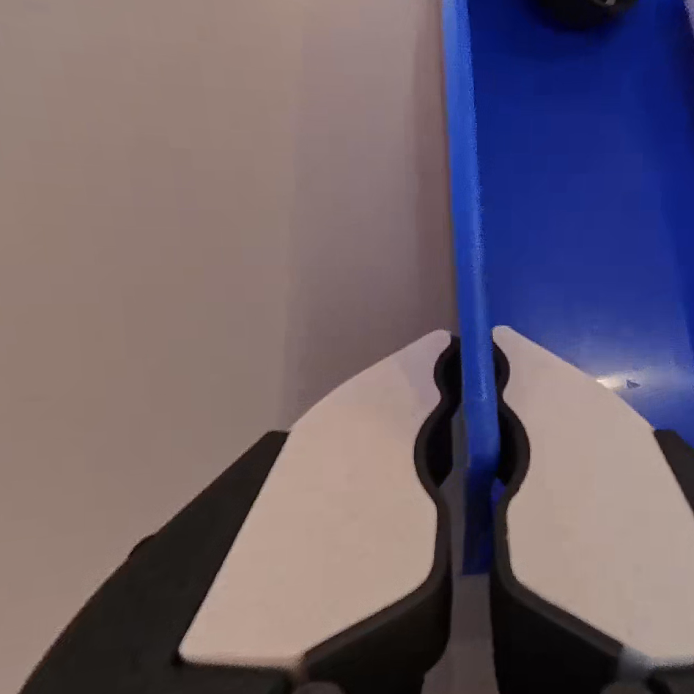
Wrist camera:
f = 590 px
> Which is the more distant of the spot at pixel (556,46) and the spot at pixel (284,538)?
The spot at pixel (556,46) lies farther out.
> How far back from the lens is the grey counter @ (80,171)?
The grey counter @ (80,171) sits about 23.6 centimeters away.
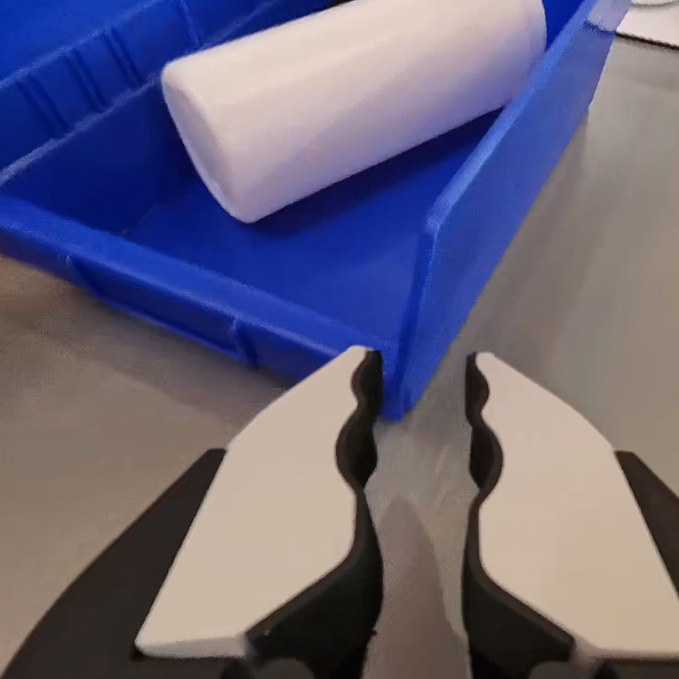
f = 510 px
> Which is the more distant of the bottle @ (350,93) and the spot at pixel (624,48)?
The spot at pixel (624,48) lies farther out.
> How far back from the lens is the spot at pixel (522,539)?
The spot at pixel (522,539) sits about 6.9 centimeters away.
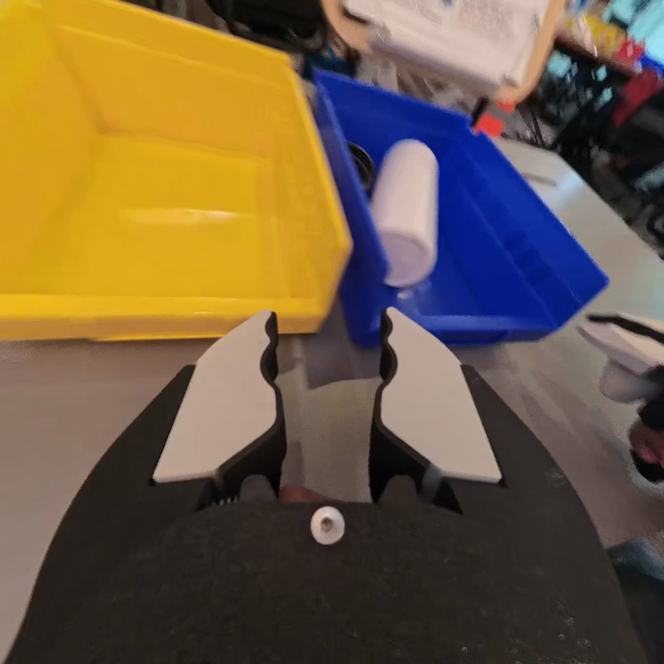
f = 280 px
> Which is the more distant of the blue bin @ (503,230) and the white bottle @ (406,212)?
The blue bin lies farther out.
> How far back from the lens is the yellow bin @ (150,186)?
The yellow bin @ (150,186) sits about 28.3 centimeters away.
